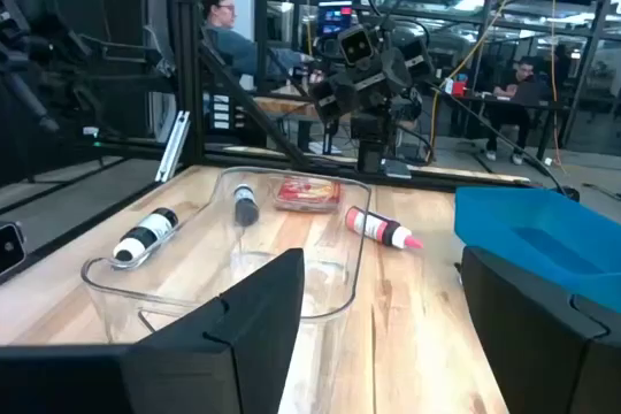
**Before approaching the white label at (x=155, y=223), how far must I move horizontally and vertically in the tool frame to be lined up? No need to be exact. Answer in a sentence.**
Move 25 cm left and 12 cm down.

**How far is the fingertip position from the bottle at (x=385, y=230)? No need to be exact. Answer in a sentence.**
The gap is 40 cm.

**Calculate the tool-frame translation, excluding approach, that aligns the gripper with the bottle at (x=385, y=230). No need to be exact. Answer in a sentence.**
Shift 3 cm right and 16 cm down.

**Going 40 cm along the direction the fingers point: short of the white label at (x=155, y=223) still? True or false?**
False.

